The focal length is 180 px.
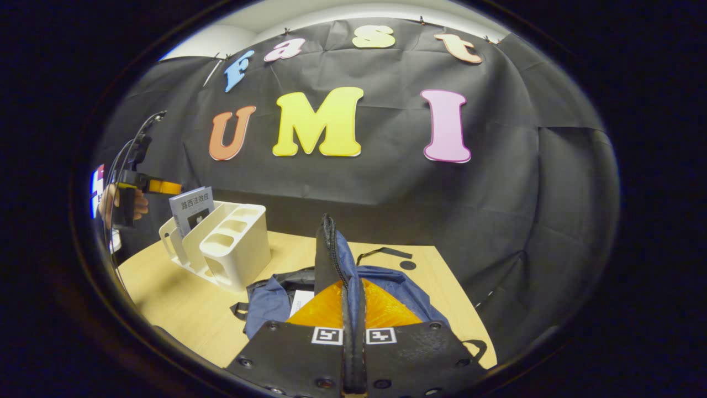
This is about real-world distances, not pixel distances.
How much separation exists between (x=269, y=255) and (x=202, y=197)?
12.69 inches

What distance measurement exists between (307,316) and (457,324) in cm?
40.1

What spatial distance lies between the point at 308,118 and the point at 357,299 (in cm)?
69.3

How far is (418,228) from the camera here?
24.84 inches

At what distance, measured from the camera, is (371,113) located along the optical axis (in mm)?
529

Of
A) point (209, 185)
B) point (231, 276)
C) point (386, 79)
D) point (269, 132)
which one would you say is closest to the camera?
point (231, 276)

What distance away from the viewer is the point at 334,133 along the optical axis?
57.6 centimetres

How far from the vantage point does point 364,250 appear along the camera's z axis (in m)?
0.64

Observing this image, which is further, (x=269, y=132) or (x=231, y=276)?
(x=269, y=132)

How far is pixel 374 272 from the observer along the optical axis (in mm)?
424

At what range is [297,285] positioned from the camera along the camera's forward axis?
1.265 ft

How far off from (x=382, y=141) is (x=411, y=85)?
11.60 inches

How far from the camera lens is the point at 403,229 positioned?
0.64 meters

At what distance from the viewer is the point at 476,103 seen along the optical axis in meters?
0.40

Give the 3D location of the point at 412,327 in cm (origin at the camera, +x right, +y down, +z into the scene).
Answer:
(2.9, 6.0, 6.7)

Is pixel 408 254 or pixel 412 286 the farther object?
pixel 408 254

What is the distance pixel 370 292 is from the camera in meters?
0.12

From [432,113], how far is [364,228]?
1.710 feet

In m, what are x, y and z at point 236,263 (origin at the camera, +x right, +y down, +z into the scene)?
(-0.262, 0.124, 0.342)

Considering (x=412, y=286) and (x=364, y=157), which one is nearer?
(x=412, y=286)

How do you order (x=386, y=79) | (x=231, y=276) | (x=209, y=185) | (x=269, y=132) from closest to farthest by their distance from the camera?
(x=231, y=276)
(x=386, y=79)
(x=269, y=132)
(x=209, y=185)

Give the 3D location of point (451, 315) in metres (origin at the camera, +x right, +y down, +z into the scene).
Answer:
(0.242, 0.269, 0.321)

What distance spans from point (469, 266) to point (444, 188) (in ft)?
1.24
